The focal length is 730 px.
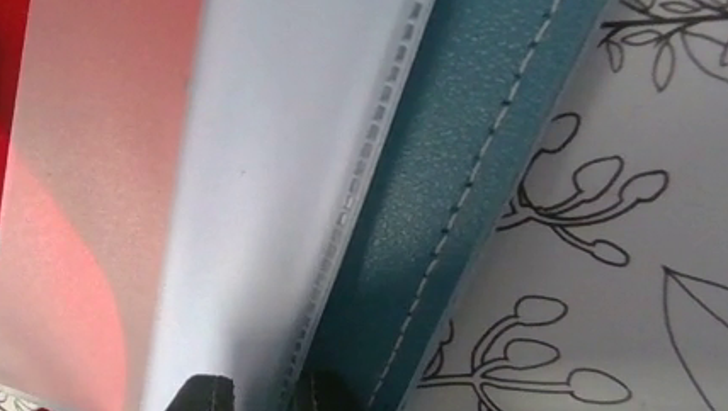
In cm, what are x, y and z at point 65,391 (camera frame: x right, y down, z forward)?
(-4.6, 2.9, 11.0)

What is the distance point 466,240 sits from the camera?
0.08m

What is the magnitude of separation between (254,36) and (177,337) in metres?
0.04

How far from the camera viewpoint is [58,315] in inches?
4.11

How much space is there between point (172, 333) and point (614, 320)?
57mm

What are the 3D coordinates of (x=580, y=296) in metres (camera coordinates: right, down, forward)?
(0.022, 0.009, 0.080)

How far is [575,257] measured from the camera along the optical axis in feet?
0.26

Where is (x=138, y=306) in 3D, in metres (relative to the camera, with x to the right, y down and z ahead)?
(-0.032, 0.014, 0.101)

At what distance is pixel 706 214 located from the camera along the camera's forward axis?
0.07 metres

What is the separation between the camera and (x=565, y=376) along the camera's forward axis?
0.08 meters

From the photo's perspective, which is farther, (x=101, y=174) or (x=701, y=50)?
(x=101, y=174)

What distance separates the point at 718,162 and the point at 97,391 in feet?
0.29

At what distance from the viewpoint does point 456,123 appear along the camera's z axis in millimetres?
77

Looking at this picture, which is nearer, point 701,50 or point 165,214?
point 701,50

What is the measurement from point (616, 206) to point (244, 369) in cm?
5.2

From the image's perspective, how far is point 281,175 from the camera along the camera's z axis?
3.38 inches

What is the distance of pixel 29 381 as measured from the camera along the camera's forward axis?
4.37 inches

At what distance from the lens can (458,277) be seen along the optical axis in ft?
0.28
